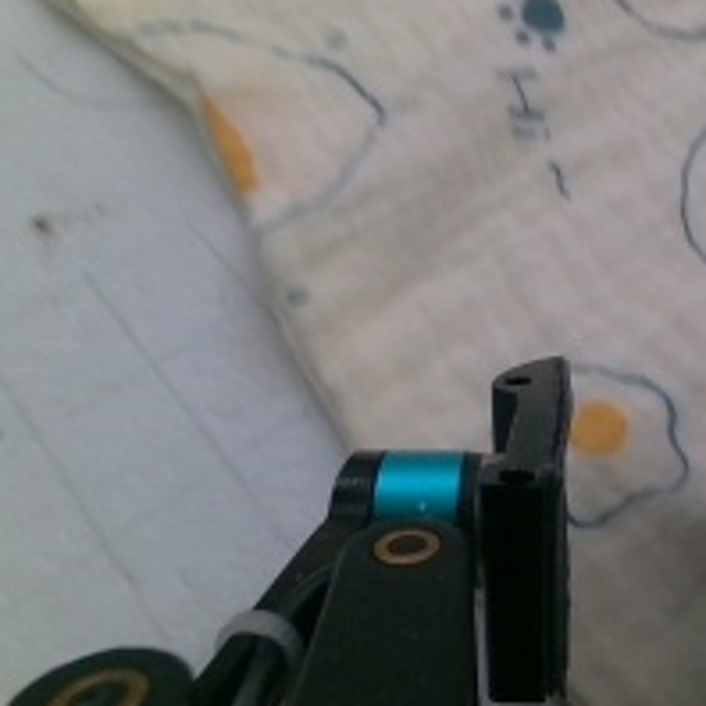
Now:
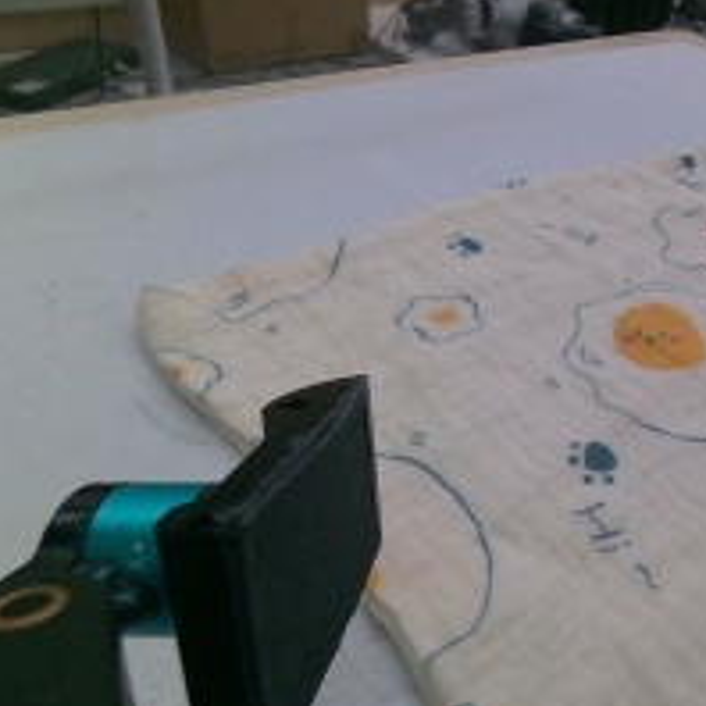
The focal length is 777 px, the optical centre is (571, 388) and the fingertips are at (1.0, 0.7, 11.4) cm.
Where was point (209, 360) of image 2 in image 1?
out of view
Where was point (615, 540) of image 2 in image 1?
[534, 124]
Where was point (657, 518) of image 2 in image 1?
[592, 116]
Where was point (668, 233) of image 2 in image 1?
out of view
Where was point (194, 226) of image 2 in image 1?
out of view
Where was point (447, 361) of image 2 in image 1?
out of view
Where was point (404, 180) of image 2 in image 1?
out of view
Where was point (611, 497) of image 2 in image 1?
[546, 70]
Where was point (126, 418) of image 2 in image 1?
[9, 80]
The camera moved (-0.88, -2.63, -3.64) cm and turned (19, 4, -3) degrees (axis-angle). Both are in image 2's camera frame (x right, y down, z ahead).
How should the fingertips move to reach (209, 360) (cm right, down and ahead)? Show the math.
In image 1: out of view, so can't triangulate
Depth: about 23.1 cm
Right of the camera = (x - centre x) * depth / focal length = (209 - 571) * 23.1 / 777 = -10.8 cm
Down from the camera = (y - centre y) * depth / focal length = (360 - 388) * 23.1 / 777 = -0.8 cm
Offset = (right, down, depth) - fingertips = (-10.8, -0.8, 23.1) - (1.0, 0.7, 11.4) = (-11.8, -1.5, 11.7) cm
If I closed now, would that point be between the fingertips? no
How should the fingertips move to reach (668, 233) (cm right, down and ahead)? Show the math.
In image 1: out of view, so can't triangulate
Depth: about 33.7 cm
Right of the camera = (x - centre x) * depth / focal length = (668 - 571) * 33.7 / 777 = 4.2 cm
Down from the camera = (y - centre y) * depth / focal length = (233 - 388) * 33.7 / 777 = -6.7 cm
Offset = (right, down, depth) - fingertips = (4.2, -6.7, 33.7) - (1.0, 0.7, 11.4) = (3.2, -7.4, 22.3) cm
If I closed now, would that point be between the fingertips? no
